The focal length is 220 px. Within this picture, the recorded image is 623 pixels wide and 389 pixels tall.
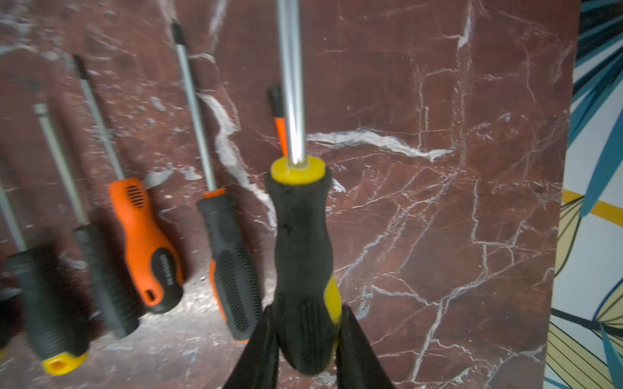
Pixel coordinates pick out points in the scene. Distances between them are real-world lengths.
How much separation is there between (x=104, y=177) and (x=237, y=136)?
90 millimetres

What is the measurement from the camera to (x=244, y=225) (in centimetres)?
16.6

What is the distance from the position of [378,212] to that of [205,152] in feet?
0.453

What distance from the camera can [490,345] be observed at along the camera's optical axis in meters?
0.226

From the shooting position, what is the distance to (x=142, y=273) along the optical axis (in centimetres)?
13.4

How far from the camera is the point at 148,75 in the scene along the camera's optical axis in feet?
0.461

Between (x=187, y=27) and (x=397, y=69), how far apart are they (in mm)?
149

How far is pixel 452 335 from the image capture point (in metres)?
0.216

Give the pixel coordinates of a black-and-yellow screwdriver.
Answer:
(303, 235)

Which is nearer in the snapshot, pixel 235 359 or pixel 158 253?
pixel 158 253

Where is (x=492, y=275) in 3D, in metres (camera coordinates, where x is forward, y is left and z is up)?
(0.213, -0.182, -0.076)

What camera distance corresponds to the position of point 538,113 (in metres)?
0.195

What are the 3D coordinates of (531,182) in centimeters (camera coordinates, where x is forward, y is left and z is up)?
(20.5, -21.1, 0.8)

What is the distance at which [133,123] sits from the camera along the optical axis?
14.3cm

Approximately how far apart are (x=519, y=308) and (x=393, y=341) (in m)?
0.142

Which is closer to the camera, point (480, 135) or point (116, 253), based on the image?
point (116, 253)

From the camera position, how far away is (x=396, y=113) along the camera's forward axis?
6.78 inches

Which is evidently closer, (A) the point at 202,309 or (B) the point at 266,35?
(B) the point at 266,35
